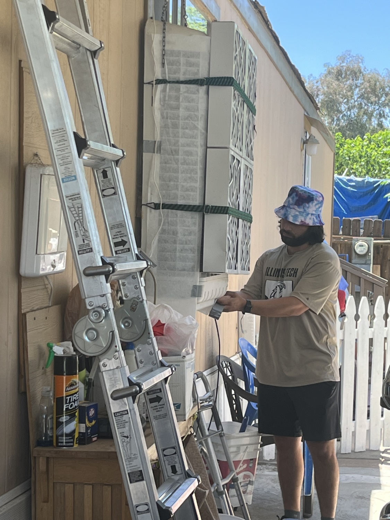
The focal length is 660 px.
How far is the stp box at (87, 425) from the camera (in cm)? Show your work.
Edges: (88, 401), (88, 444)
Real size: about 16.8 cm
Size in pixels = 444 - 401 = 43 px
Depth = focal length * real size / size in pixels = 660 * 16.8 / 43 = 257.9 cm
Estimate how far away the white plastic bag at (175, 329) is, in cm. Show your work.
Edges: (165, 304), (165, 356)
Real size: about 24.2 cm
Size in pixels = 356 - 304 = 52 px
Depth = focal length * real size / size in pixels = 660 * 24.2 / 52 = 307.2 cm
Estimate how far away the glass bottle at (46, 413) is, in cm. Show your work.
Edges: (45, 386), (44, 446)
Real size: about 23.5 cm
Size in pixels = sqrt((45 - 44)^2 + (446 - 386)^2) = 60 px
Depth = focal length * real size / size in pixels = 660 * 23.5 / 60 = 258.5 cm
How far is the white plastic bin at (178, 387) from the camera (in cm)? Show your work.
Edges: (178, 355), (187, 419)
Real size: about 29.7 cm
Size in pixels = sqrt((187 - 178)^2 + (419 - 355)^2) = 65 px
Depth = focal length * real size / size in pixels = 660 * 29.7 / 65 = 301.6 cm
